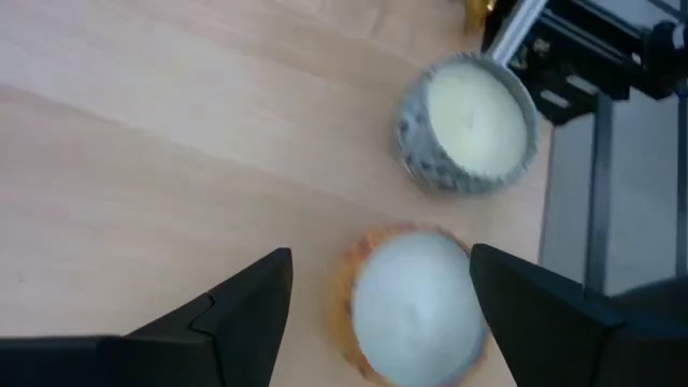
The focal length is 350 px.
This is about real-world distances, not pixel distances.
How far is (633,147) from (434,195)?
206.7 centimetres

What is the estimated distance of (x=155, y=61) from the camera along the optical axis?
0.14m

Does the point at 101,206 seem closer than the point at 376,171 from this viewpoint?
Yes

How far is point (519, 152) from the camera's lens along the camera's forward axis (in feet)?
0.51

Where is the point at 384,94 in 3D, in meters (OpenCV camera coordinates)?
(0.019, -0.052, 0.174)

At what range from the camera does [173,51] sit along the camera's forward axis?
0.15m

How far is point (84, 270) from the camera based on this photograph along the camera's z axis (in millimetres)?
124

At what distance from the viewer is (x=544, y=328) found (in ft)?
0.24

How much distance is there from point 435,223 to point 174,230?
115 millimetres

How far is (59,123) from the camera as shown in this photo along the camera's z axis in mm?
130

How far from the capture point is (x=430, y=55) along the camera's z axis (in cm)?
37.8

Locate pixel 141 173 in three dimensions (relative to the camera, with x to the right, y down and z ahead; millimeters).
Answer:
(-80, -9, 135)

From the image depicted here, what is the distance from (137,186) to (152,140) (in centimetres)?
2.0

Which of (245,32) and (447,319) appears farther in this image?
(245,32)

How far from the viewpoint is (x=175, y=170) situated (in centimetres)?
13.9

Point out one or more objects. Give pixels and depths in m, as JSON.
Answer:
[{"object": "grey cup", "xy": [468, 124], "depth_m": 0.153}, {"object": "orange cup", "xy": [414, 306], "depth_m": 0.129}]

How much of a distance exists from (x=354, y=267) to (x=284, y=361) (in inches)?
1.83

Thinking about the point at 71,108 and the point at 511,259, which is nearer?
the point at 511,259
